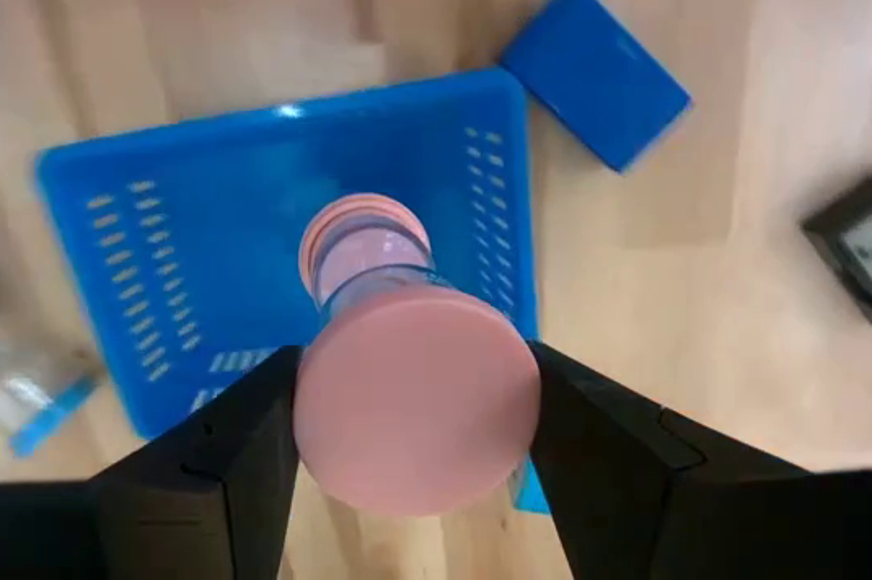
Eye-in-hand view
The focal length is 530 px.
* **the pink round cap located at [418, 375] width estimate (inches):** 1.6
* **d(the pink round cap located at [418, 375], the blue tray located at [186, 199]) (inches):** 6.6
* **the pink round cap located at [418, 375] z-depth (inches):** 3.5
